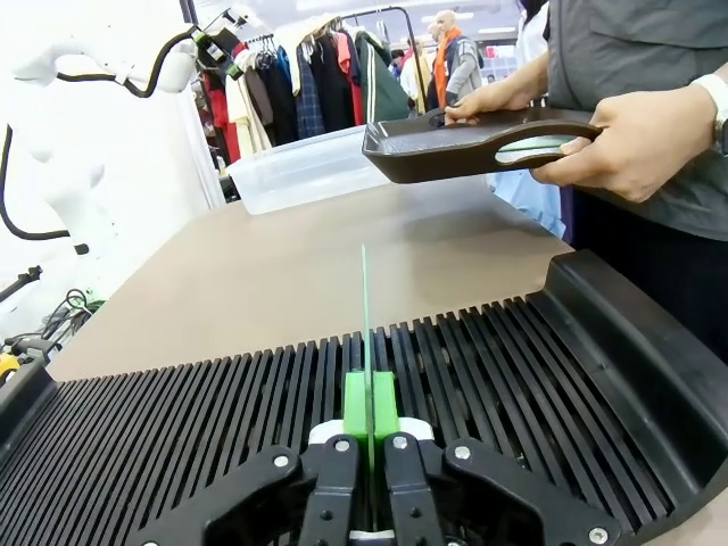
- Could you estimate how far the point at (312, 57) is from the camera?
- 173.0 centimetres
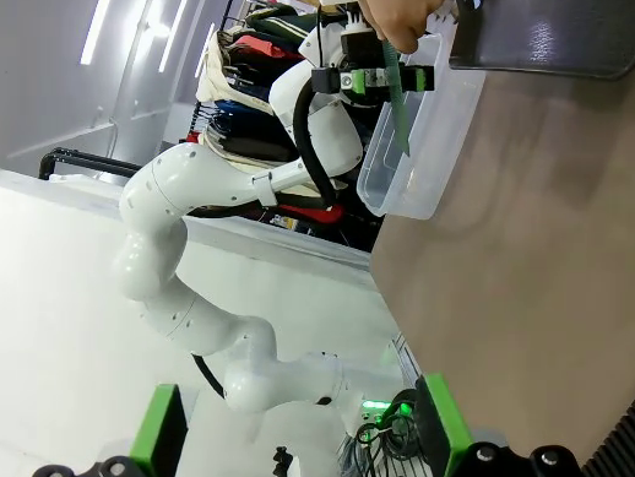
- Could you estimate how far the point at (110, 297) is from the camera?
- 194.7 centimetres
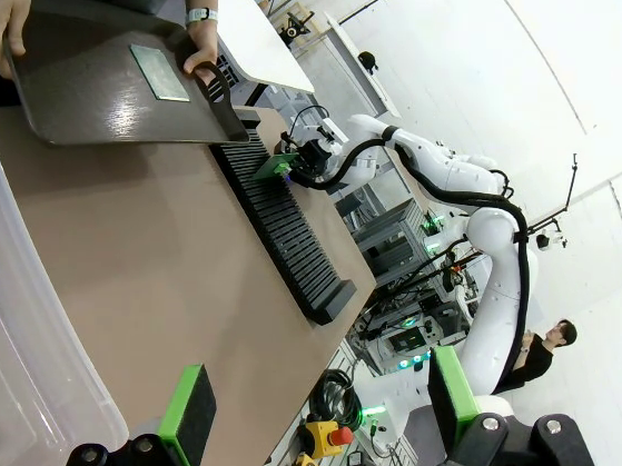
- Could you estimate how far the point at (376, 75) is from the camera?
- 404.2 centimetres
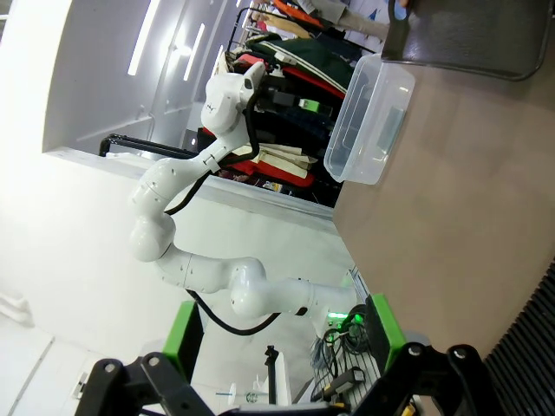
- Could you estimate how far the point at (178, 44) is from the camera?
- 389.8 centimetres
